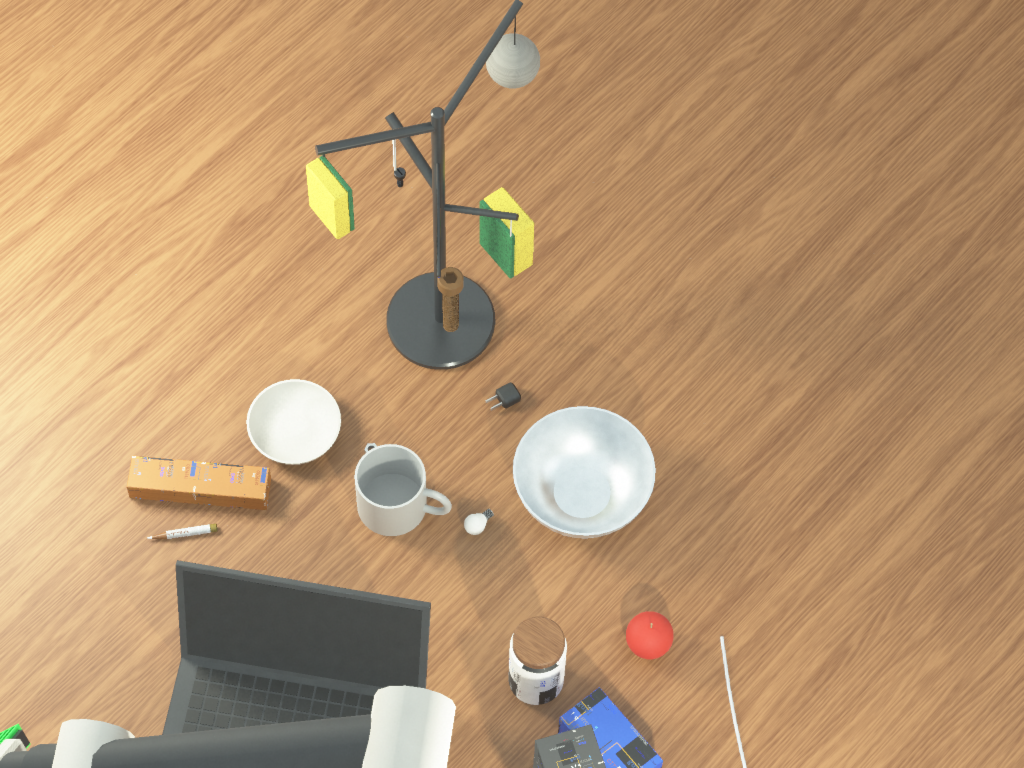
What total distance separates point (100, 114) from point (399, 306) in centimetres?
52.7

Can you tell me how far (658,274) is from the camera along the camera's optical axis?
3.534 meters

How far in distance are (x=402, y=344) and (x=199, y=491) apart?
1.125 feet

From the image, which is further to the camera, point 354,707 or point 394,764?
point 354,707

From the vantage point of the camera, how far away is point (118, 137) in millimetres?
3620

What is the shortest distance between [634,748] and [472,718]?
21.9 centimetres

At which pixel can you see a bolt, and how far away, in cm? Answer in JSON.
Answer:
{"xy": [450, 296], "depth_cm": 308.7}

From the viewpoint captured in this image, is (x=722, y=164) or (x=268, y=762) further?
(x=722, y=164)

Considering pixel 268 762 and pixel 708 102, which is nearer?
pixel 268 762

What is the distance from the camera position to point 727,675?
326.5 cm

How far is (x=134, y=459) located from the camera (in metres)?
3.355

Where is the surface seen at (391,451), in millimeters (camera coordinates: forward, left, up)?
(3326, 154, -86)

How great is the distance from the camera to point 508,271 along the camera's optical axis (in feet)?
10.879

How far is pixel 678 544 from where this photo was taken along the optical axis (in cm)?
335.1

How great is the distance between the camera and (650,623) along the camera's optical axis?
3.241m

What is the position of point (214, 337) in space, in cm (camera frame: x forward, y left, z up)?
(347.8, 39.9, 6.2)

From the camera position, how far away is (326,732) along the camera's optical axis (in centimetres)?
252.4

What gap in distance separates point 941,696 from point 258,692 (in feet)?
2.808
